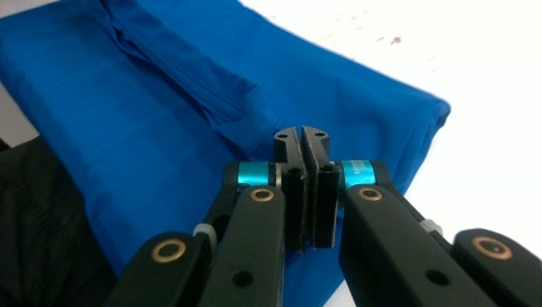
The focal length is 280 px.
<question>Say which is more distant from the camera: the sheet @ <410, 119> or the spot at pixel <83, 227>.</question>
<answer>Farther: the spot at pixel <83, 227></answer>
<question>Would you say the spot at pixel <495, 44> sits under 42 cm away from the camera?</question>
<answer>yep</answer>
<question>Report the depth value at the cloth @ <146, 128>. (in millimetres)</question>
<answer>158 mm, roughly.</answer>
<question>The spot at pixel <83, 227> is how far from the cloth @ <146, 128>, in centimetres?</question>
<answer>Around 25.6 cm.</answer>
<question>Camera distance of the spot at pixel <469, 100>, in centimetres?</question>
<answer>Depth: 19.2 cm.</answer>
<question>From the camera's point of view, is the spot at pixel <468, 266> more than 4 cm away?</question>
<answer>yep</answer>
